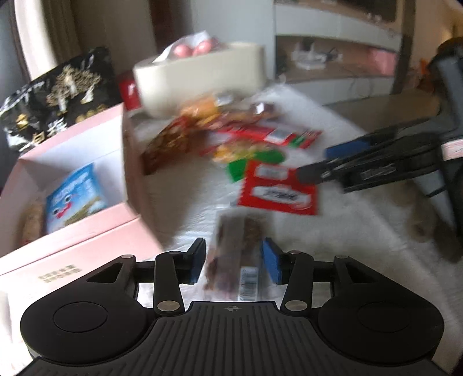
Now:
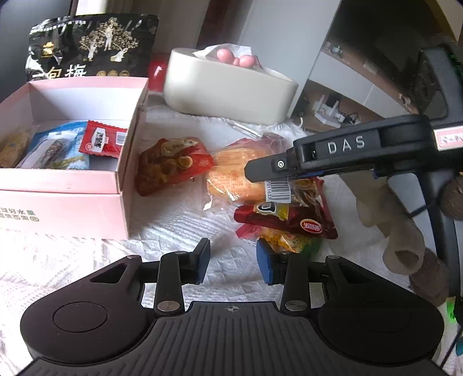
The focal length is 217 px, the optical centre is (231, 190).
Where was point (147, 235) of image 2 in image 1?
[178, 243]
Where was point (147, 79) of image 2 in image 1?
[122, 104]
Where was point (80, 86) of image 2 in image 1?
[66, 139]
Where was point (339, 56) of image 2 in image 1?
[294, 2]
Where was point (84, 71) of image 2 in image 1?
[64, 124]
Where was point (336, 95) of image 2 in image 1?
[308, 38]
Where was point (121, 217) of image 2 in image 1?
[147, 236]
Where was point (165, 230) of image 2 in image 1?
[192, 232]
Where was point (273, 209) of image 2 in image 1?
moved
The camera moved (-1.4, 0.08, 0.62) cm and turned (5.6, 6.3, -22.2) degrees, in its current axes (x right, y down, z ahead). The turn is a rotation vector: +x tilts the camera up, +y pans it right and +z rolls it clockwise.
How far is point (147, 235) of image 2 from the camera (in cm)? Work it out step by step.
Same point in image 1: (178, 243)
Lens distortion: too large to triangulate
Estimated depth ≈ 16.2 cm
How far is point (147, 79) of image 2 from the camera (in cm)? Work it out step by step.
Same point in image 1: (122, 104)
Lens distortion: too large to triangulate
Estimated depth ≈ 23.1 cm
